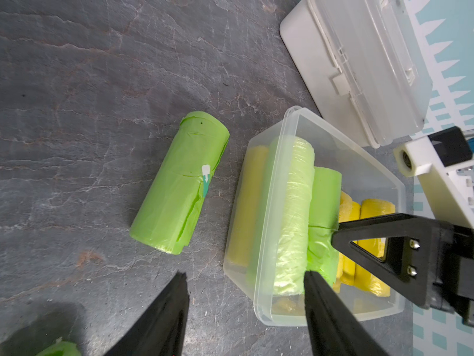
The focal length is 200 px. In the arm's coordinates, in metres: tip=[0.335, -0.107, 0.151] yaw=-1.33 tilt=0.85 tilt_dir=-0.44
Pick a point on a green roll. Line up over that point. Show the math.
Green roll: at (162, 227)
Going straight down, the gripper lands at: (180, 250)
Error right in the picture ≈ -0.016 m
Error up in the picture ≈ 0.018 m
Picture right, in the arm's axes = (cos(yaw), sin(yaw)) = (cos(-1.33), sin(-1.33)) = (0.238, -0.971)
Picture up, in the arm's axes = (-sin(yaw), cos(yaw)) = (0.971, 0.238)
Move = error right × picture right + error up × picture up = -0.016 × (0.238, -0.971) + 0.018 × (0.971, 0.238) = (0.014, 0.020) m
New position = tip + move = (0.335, -0.107) + (0.014, 0.020) = (0.349, -0.087) m
Length of the move = √(0.014² + 0.020²) = 0.024 m
Already lined up (within 0.02 m)? 0.024 ≥ 0.02, so no
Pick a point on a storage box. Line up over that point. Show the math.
Storage box: at (350, 41)
Going straight down, the gripper lands at: (180, 250)
Error right in the picture ≈ 0.207 m
Error up in the picture ≈ 0.247 m
Picture right, in the arm's axes = (cos(yaw), sin(yaw)) = (cos(-1.33), sin(-1.33)) = (0.238, -0.971)
Picture up, in the arm's axes = (-sin(yaw), cos(yaw)) = (0.971, 0.238)
Move = error right × picture right + error up × picture up = 0.207 × (0.238, -0.971) + 0.247 × (0.971, 0.238) = (0.289, -0.142) m
New position = tip + move = (0.335, -0.107) + (0.289, -0.142) = (0.624, -0.249) m
Length of the move = √(0.289² + (-0.142)²) = 0.322 m
Already lined up (within 0.02 m)? 0.322 ≥ 0.02, so no
